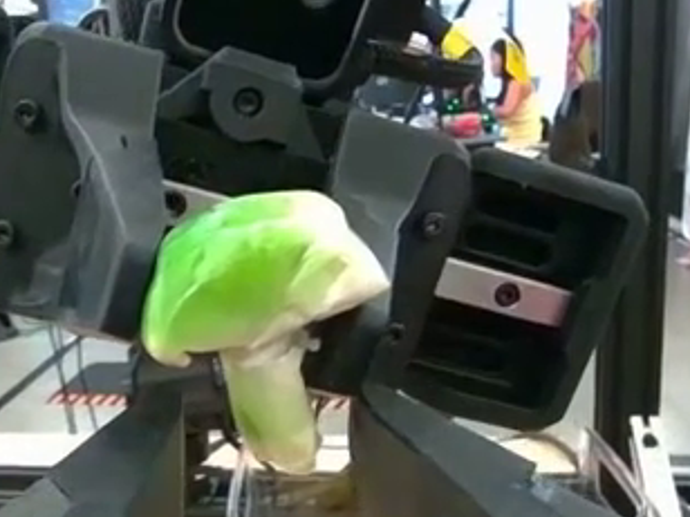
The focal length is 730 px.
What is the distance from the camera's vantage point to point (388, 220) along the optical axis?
12.9 cm

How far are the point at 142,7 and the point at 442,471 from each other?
17.8 centimetres

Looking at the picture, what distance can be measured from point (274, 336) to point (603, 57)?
0.491 meters

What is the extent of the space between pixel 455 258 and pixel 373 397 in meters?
0.083

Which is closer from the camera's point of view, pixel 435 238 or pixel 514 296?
pixel 435 238

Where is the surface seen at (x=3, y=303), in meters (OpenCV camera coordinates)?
(-0.070, 0.009, 0.139)

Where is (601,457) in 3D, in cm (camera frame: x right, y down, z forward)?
(18.2, 14.5, 55.9)

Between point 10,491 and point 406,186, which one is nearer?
point 406,186

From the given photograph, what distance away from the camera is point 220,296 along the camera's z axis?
0.077 m

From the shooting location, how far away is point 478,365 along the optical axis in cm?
18.8

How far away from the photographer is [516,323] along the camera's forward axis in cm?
18.8

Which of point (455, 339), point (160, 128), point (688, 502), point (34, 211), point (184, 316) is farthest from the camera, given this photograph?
point (688, 502)

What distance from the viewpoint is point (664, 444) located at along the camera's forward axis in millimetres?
566

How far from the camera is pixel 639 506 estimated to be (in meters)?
0.535

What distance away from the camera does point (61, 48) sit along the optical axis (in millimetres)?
133

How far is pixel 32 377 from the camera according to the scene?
338.7cm

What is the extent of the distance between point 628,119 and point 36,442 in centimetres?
66.8

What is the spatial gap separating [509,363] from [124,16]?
0.149m

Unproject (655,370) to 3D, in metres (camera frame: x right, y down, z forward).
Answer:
(0.216, 0.081, 0.559)

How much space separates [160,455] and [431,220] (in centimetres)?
9.2

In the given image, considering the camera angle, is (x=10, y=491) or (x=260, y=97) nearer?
(x=260, y=97)

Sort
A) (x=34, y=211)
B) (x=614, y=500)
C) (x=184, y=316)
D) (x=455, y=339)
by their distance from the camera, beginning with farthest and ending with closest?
1. (x=614, y=500)
2. (x=455, y=339)
3. (x=34, y=211)
4. (x=184, y=316)

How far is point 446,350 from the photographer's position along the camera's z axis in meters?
0.186
